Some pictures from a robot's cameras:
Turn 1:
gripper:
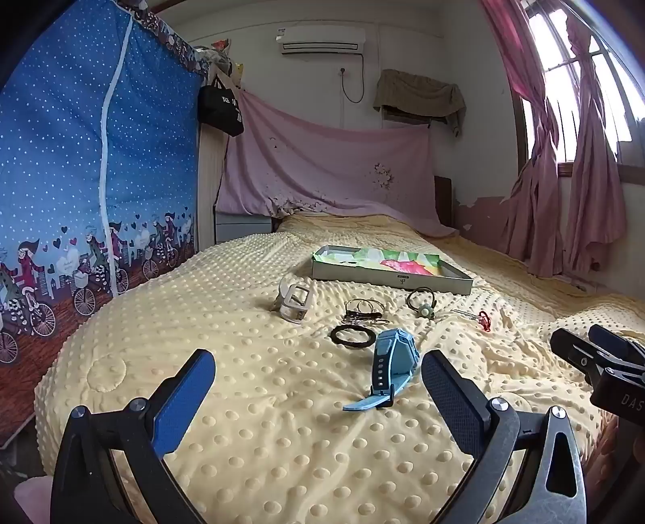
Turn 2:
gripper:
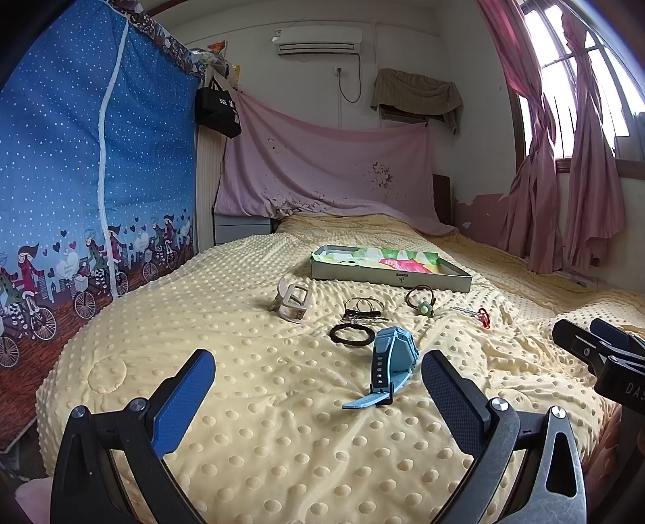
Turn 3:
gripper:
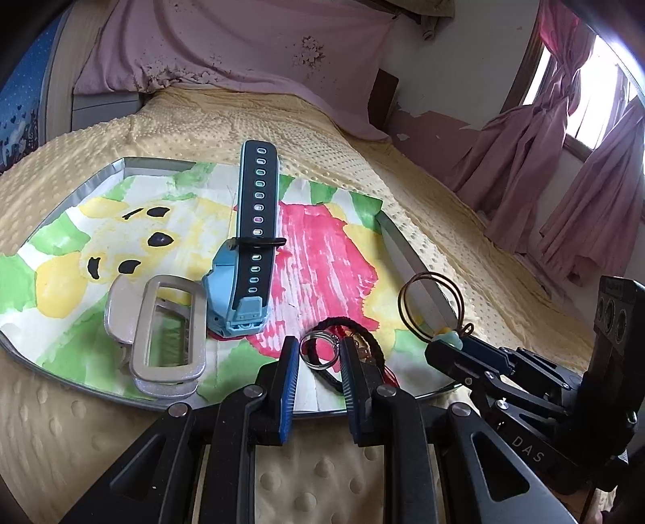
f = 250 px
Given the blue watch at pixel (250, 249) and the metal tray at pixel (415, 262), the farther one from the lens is the metal tray.
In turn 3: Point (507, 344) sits 35.8 cm from the camera.
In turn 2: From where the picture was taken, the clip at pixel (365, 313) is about 36.5 cm away.
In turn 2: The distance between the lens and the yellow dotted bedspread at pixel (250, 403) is 19.1 cm.
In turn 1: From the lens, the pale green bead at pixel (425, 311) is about 35.9 cm away.
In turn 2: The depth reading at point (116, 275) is 66.1 cm.
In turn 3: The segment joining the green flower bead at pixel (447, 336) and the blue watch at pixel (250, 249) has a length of 12.5 cm.
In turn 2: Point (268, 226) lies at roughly 160.4 cm from the camera.
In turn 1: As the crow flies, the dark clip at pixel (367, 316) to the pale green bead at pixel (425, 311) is 9.4 cm.
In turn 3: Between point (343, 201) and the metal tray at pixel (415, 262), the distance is 11.6 cm.
